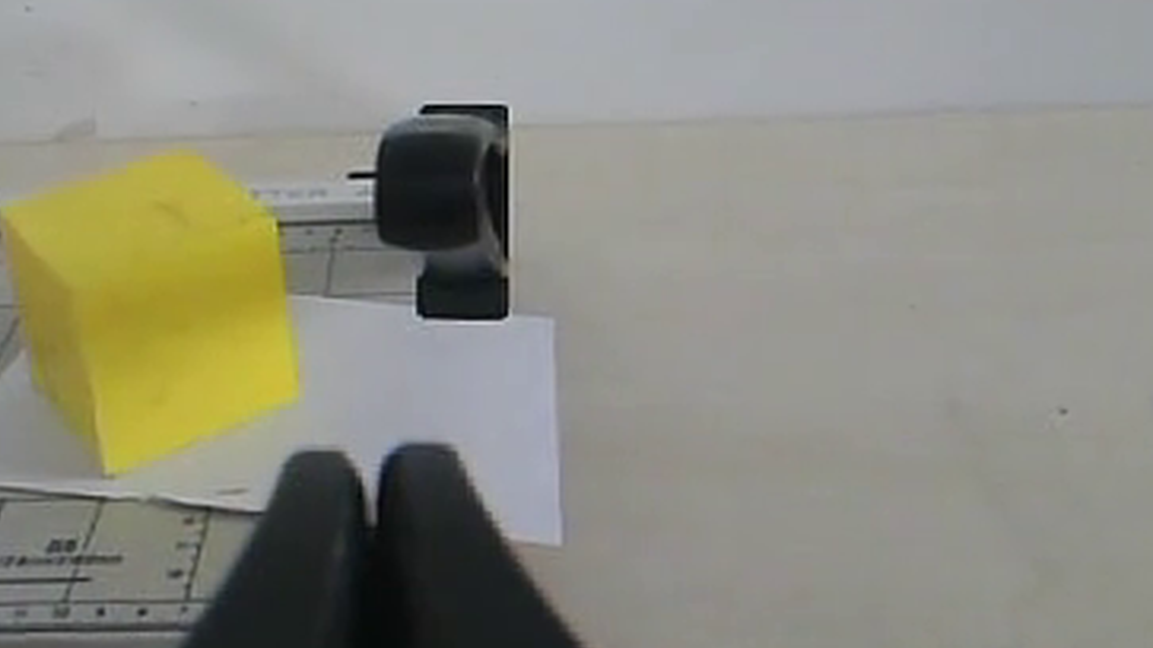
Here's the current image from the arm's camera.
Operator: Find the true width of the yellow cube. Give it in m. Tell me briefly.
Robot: 0.079 m, roughly.
